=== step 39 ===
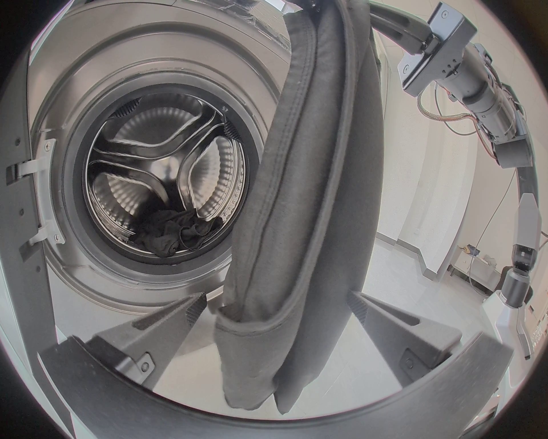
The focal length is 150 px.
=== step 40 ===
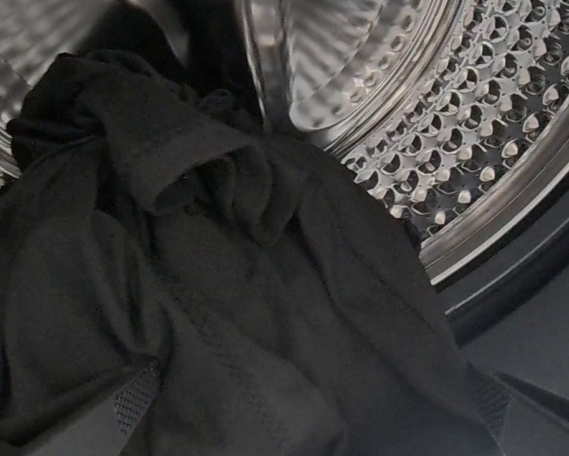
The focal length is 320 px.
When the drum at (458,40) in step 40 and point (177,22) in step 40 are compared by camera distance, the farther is the drum at (458,40) in step 40.
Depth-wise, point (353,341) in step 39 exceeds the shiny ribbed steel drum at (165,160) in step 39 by 0.09m.
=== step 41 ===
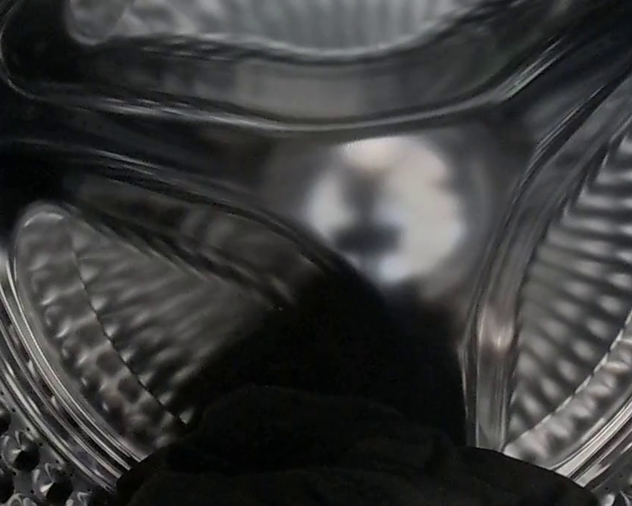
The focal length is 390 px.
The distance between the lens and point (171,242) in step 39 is 0.26m.
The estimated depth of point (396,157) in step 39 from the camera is 1.63m.
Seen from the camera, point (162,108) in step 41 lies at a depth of 0.18m.
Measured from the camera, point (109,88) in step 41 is 0.18m away.
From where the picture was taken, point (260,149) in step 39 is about 0.24m away.
